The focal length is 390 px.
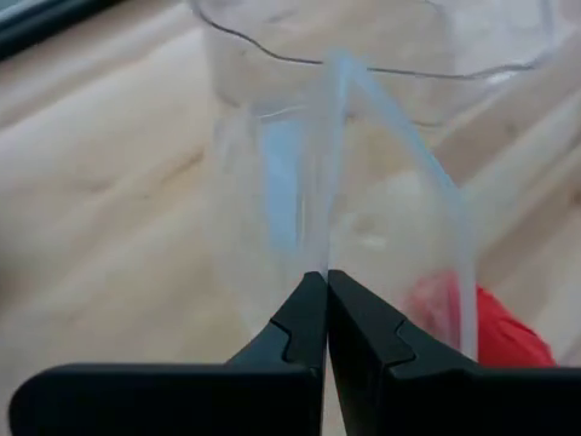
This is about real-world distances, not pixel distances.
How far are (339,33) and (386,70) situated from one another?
2.33 inches

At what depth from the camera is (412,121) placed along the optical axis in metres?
0.370

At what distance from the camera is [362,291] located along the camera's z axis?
0.089 metres

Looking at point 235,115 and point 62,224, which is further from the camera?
point 235,115

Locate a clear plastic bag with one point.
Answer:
(387, 182)

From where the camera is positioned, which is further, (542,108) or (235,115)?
(542,108)

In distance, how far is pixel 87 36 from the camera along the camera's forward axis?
34.4 centimetres

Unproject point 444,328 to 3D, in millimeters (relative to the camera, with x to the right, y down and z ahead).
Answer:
(122, 87, 306)

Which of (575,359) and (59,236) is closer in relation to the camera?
(59,236)

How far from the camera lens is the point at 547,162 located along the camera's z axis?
381mm

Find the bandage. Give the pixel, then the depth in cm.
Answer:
[488, 333], 29.7 cm

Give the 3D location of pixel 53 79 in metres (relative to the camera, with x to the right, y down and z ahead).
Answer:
(-0.200, -0.117, 0.330)

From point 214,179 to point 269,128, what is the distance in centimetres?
6.7

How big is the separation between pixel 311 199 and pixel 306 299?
0.829 ft

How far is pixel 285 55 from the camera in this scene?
0.368 m

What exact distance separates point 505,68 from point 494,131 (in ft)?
0.251

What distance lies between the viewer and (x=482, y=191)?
362mm

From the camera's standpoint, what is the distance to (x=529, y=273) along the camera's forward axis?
0.348 m

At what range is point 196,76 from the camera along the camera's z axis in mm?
350
